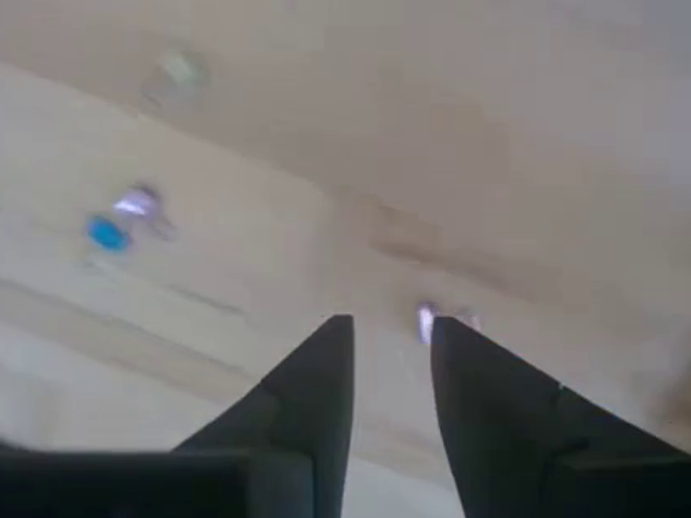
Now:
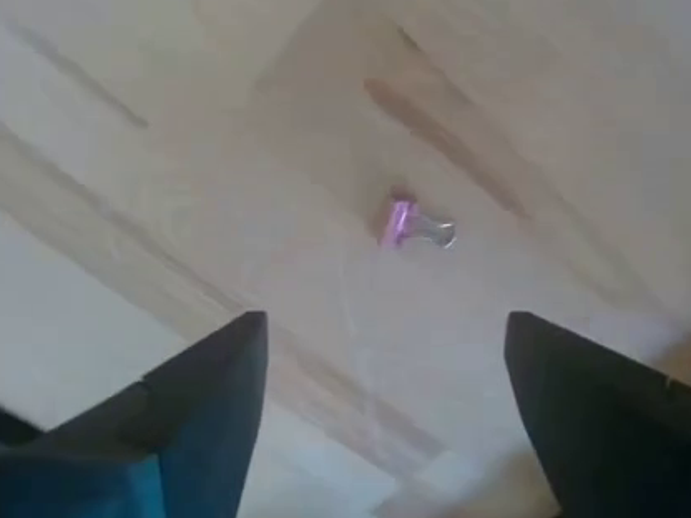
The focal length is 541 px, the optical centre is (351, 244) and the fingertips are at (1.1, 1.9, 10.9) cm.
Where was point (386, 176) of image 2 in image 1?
[407, 294]
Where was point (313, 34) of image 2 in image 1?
[330, 229]
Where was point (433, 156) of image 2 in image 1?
[435, 272]
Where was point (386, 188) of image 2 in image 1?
[410, 301]
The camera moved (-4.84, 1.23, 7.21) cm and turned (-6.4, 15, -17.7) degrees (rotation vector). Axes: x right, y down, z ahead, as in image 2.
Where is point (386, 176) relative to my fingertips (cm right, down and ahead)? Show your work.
Same point in image 1: (407, 294)
Lens distortion: small
Without the rotation = (407, 294) rotated by (6.4, -15, 17.7) degrees = (258, 227)
Disparity in x = 258 - 386 = -128 px
Pixels from centre = 258 - 351 = -93 px
Depth = (focal length · move right - pixels from centre · move ahead) / disparity = (541 · (-4.84) - (-93) · 7.21) / (-128) = (-2618.44 - (-670.53)) / (-128) = -1947.91 / (-128) = 15.2 cm
Right of the camera = (x - centre x) · depth / focal length = (386 - 351) · 15.2 / 541 = 1.0 cm
Down from the camera = (y - centre y) · depth / focal length = (176 - 244) · 15.2 / 541 = -1.9 cm
Offset = (right, down, depth) - fingertips = (1.0, -1.9, 15.2) - (1.1, 1.9, 10.9) = (-0.1, -3.8, 4.3) cm
Would the fingertips close on that exact spot? no
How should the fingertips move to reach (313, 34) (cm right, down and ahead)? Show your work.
Same point in image 1: (330, 229)
Lens distortion: small
Without the rotation = (330, 229) rotated by (6.4, -15, 17.7) degrees = (200, 138)
Disparity in x = 200 - 313 = -113 px
Pixels from centre = 200 - 351 = -151 px
Depth = (focal length · move right - pixels from centre · move ahead) / disparity = (541 · (-4.84) - (-151) · 7.21) / (-113) = (-2618.44 - (-1088.71)) / (-113) = -1529.73 / (-113) = 13.5 cm
Right of the camera = (x - centre x) · depth / focal length = (313 - 351) · 13.5 / 541 = -0.9 cm
Down from the camera = (y - centre y) · depth / focal length = (34 - 244) · 13.5 / 541 = -5.2 cm
Offset = (right, down, depth) - fingertips = (-0.9, -5.2, 13.5) - (1.1, 1.9, 10.9) = (-2.0, -7.1, 2.6) cm
Would the fingertips close on that exact spot? no
